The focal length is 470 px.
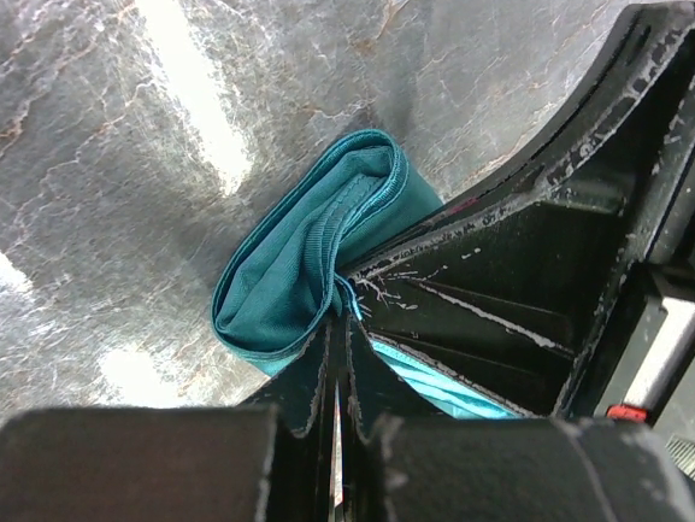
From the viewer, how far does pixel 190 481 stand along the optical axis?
30 mm

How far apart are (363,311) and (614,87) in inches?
3.35

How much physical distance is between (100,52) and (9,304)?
0.06m

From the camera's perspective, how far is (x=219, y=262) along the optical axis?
13.9cm

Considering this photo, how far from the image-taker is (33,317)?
0.12 m

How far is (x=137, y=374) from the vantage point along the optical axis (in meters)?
0.14

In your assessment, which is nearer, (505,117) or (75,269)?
(75,269)

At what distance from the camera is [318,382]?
0.298ft

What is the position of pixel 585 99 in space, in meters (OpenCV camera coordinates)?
(0.056, -0.038, 0.111)

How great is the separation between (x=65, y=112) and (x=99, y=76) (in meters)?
0.01

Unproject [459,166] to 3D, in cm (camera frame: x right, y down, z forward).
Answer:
(4.3, -3.6, 18.1)

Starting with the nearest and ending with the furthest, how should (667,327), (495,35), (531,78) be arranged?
(667,327), (495,35), (531,78)

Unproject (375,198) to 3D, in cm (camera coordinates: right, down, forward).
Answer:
(0.8, -1.8, 13.9)

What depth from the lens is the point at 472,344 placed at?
0.13 metres

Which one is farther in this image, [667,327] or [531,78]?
[531,78]

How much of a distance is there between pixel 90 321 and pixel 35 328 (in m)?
0.01

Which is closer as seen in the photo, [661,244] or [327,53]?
[661,244]

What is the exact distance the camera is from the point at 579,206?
10.4cm

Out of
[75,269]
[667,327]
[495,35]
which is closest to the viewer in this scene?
[667,327]

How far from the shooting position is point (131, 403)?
0.15 metres

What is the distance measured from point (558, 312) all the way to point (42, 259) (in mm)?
127

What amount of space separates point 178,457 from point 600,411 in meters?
0.11

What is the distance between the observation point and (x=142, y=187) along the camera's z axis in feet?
0.38
